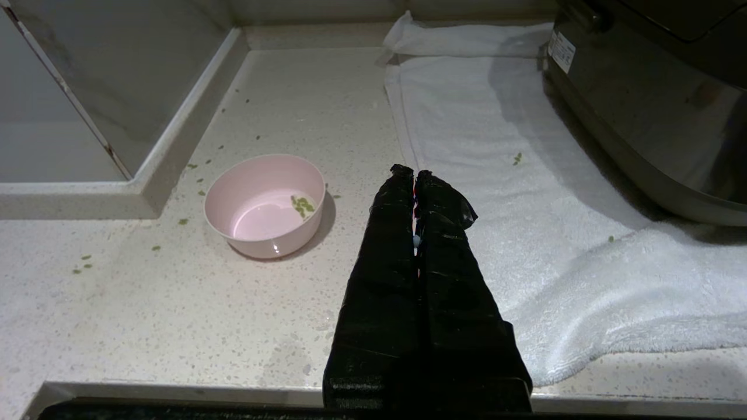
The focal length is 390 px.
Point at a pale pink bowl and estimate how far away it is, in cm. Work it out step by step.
Location: (252, 216)
Opposite edges: (230, 244), (309, 162)
Span in the image = sqrt((309 - 230)**2 + (244 - 162)**2) = 114 px
Real span ~ 11.6 cm
Depth = focal length * real span / span in the image = 390 * 11.6 / 114 = 39.7 cm
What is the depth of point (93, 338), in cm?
33.5
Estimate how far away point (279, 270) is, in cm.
36.8
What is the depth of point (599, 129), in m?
0.401
